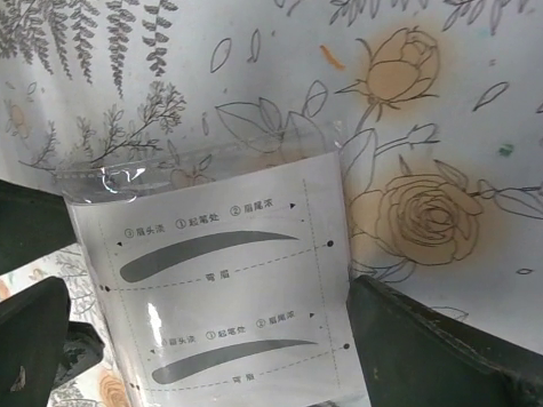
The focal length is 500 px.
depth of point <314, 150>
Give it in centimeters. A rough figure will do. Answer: 15 centimeters
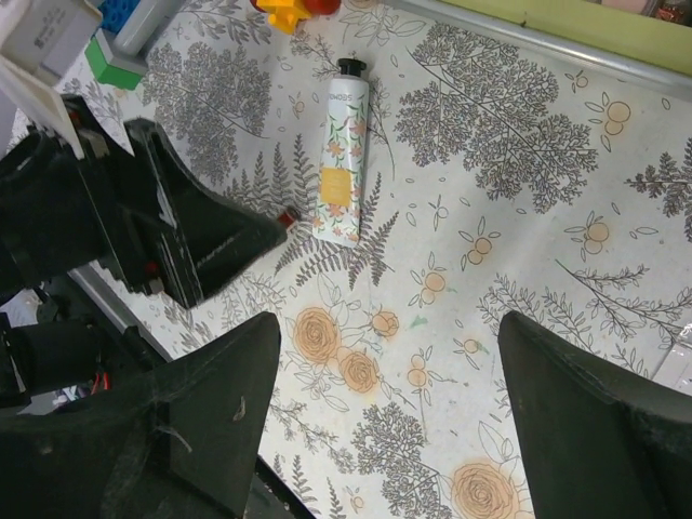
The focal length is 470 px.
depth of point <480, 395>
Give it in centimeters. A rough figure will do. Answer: 26 centimeters
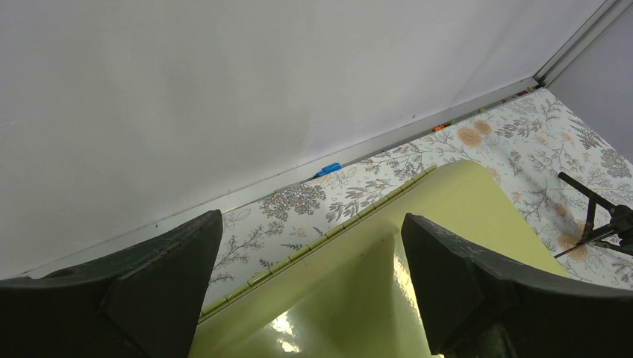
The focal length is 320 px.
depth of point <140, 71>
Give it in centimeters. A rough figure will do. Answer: 20 centimeters
